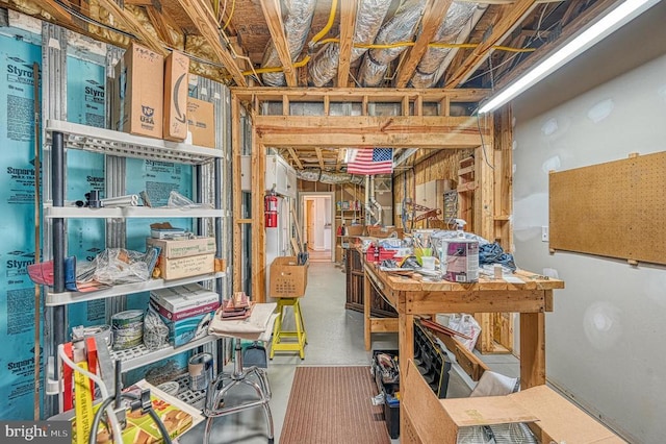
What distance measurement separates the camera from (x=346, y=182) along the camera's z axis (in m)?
8.71

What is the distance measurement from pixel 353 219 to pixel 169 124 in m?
7.84

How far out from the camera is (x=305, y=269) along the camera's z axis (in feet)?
9.75

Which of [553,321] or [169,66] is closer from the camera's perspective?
[169,66]

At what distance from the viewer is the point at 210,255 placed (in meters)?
1.86

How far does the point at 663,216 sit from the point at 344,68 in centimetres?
244

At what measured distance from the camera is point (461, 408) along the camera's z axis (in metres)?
1.21

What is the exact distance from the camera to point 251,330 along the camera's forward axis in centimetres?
170

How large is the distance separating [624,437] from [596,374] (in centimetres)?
36

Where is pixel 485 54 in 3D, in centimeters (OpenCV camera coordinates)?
(127, -139, 232)

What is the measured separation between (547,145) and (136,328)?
3.45 metres

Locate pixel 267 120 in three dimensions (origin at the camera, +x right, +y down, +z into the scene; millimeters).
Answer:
(-698, -1089, 2986)

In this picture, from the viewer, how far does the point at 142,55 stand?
152 cm

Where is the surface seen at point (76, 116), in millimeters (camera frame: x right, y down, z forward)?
(-1693, -697, 1836)

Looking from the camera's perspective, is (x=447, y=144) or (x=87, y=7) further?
(x=447, y=144)

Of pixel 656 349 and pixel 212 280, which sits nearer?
pixel 656 349

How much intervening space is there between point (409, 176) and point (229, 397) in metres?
6.08

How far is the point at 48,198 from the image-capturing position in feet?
5.44

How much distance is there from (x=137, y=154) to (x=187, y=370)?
1.75 meters

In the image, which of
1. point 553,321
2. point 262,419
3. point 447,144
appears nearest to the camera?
point 262,419

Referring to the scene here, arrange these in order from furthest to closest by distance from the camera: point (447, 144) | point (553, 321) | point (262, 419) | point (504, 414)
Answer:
point (447, 144) > point (553, 321) > point (262, 419) > point (504, 414)

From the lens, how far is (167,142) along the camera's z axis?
166 centimetres

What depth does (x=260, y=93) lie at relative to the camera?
292 centimetres
